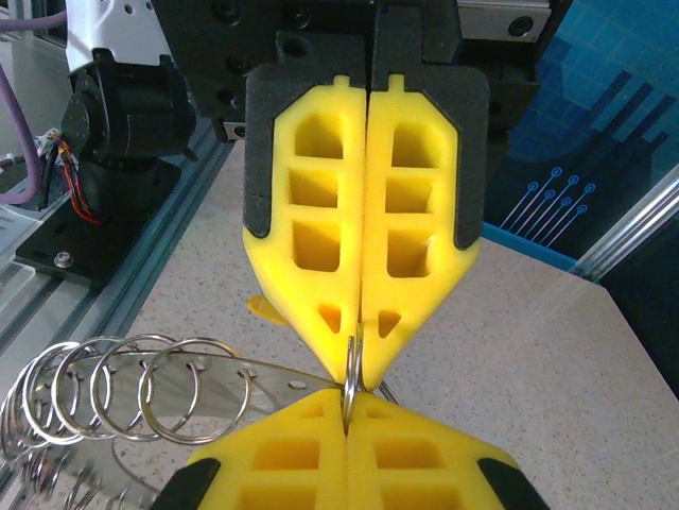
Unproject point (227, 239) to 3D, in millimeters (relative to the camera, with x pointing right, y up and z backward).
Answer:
(-122, 21, -446)

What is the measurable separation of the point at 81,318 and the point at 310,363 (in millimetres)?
188

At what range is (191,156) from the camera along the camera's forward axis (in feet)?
1.434

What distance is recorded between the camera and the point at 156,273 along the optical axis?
1.236ft

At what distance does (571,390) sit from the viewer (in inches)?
19.75

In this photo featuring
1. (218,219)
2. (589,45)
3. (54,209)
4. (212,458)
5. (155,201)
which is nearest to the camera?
(212,458)

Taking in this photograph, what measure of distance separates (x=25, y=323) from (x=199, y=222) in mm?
190

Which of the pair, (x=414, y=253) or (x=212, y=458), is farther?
(x=414, y=253)

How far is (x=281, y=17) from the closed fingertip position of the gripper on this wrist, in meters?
0.092

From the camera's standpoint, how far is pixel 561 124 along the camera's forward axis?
66.3 centimetres

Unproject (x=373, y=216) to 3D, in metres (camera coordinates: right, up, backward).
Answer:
(0.007, 0.009, -0.088)

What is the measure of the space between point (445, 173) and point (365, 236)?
0.072ft

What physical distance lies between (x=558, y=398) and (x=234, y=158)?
1.663ft

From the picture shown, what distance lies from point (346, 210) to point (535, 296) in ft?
2.053

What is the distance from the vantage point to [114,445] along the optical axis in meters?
0.263

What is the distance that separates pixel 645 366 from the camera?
620 millimetres

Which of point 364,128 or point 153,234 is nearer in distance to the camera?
point 364,128

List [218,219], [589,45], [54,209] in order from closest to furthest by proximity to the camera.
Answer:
[54,209], [218,219], [589,45]

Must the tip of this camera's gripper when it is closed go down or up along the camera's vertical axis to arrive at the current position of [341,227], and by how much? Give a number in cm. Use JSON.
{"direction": "up", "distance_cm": 4.1}

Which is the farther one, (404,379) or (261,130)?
(404,379)

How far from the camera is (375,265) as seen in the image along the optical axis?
3.44 inches

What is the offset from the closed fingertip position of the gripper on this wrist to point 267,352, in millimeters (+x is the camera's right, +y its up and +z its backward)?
(-66, -47, -271)

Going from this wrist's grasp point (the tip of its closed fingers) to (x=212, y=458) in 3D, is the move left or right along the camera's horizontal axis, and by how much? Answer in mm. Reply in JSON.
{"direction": "left", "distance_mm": 21}

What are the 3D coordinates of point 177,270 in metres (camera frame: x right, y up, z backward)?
(-0.153, -0.010, -0.388)

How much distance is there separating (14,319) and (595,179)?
0.824 meters

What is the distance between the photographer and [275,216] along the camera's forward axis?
0.087 meters

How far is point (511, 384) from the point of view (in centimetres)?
46.6
